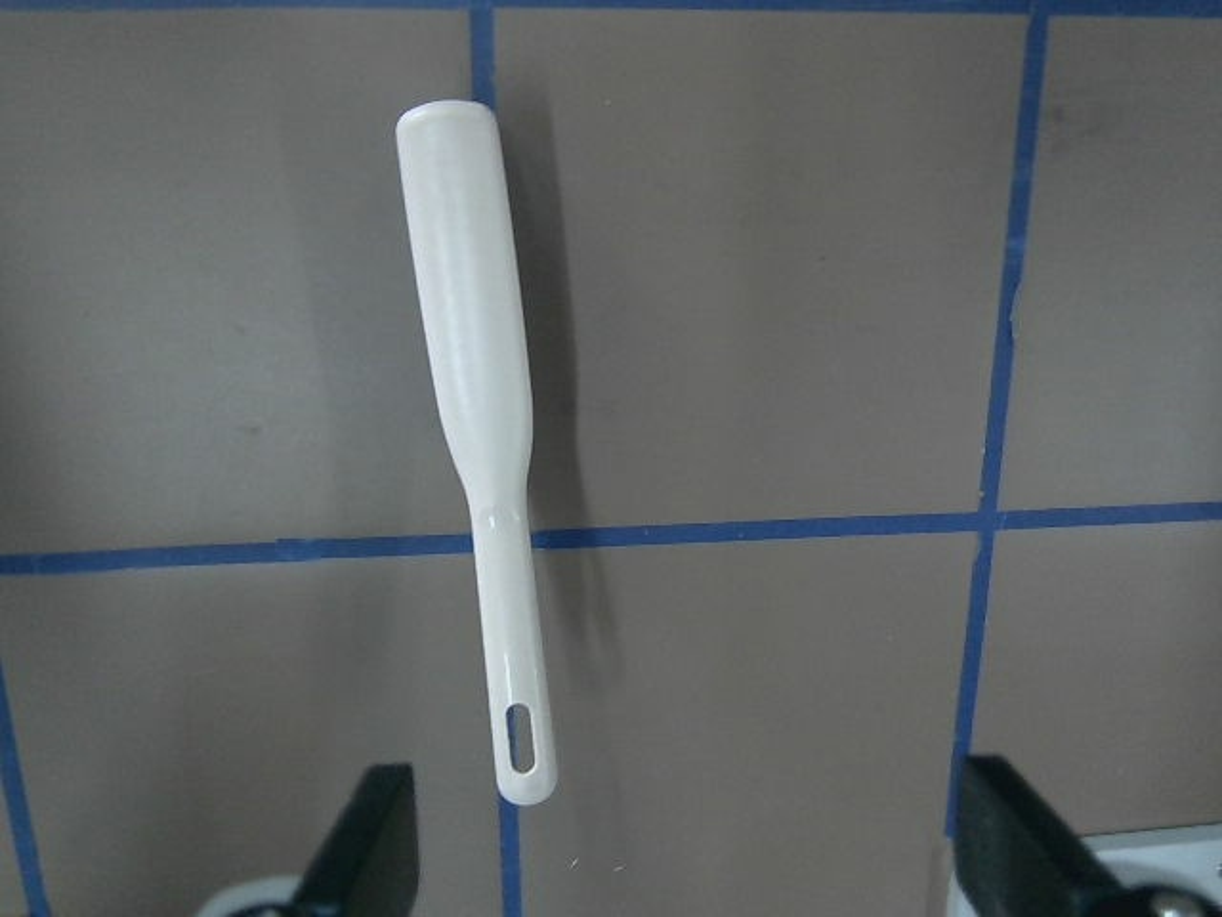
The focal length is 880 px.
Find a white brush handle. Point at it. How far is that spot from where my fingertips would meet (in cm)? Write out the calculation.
Where the fingertips would meet: pixel (682, 784), depth ≈ 16.0 cm
White brush handle: pixel (451, 163), depth ≈ 32.9 cm
Ahead = object depth − fingertip depth = 32.9 − 16.0 = 16.9 cm
Right of the fingertips ≈ -7.5 cm
Down from the fingertips ≈ -16.8 cm
Total distance = √(ahead² + right² + down²) = √(16.9² + (-7.5)² + (-16.8)²) = 25.0 cm
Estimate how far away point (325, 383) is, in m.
0.40
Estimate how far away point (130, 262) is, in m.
0.38
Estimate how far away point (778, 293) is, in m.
0.41
